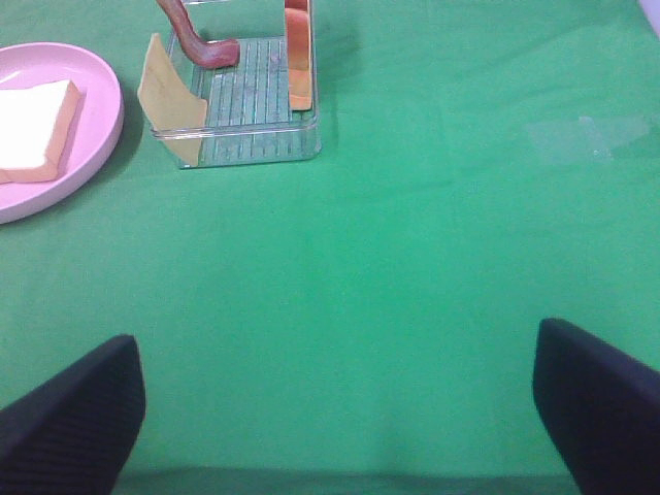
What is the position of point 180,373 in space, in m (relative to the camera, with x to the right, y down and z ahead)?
(-0.098, 0.095, 0.340)

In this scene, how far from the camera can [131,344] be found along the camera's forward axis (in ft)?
0.379

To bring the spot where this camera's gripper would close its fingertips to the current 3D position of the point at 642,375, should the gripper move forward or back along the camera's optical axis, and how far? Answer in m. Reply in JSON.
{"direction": "back", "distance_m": 0.031}

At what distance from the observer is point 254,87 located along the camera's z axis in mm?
494

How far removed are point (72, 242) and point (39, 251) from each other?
0.025 meters

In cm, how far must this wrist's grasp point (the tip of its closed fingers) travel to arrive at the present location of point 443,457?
21.8

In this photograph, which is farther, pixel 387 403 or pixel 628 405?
pixel 387 403

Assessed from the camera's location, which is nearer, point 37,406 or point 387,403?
point 37,406

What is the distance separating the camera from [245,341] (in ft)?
1.144

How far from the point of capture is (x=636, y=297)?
0.348 metres

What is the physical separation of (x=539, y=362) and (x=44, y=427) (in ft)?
0.328

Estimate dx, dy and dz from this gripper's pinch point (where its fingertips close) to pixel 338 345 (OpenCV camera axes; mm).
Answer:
(6, 47, 222)

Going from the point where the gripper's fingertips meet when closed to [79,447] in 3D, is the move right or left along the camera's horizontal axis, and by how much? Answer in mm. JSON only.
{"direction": "left", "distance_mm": 45}

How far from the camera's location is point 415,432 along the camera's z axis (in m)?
0.310

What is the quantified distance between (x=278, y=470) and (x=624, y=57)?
459 mm

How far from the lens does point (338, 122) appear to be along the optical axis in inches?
18.03

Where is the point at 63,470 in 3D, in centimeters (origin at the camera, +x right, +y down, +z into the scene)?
(-4.5, 4.1, 8.8)

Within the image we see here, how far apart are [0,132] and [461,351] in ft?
1.332

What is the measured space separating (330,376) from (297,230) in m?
0.116

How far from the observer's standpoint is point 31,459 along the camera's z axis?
0.079 metres

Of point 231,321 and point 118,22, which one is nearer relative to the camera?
point 231,321

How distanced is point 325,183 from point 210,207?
3.71 inches

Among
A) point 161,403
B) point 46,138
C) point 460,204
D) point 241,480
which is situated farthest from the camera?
point 46,138

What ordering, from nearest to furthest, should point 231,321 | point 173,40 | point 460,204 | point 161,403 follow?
point 161,403 → point 231,321 → point 460,204 → point 173,40

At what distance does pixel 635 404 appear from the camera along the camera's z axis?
0.085 m

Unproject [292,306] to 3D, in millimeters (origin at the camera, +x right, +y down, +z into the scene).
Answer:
(-26, 55, 360)

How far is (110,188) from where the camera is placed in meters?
0.431
